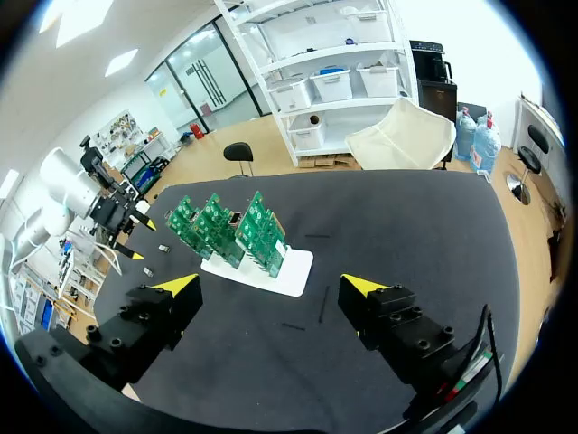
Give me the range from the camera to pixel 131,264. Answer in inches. Looks like 19.4 inches.
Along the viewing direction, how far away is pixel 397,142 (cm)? Maybe 92.3 centimetres.
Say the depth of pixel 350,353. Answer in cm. Roughly 18.0 centimetres from the viewpoint.
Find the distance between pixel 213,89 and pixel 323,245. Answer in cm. My estimate is 399.2 centimetres.
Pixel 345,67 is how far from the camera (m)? The camera is 1.182 metres from pixel 345,67.
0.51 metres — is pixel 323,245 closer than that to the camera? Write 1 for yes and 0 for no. 1
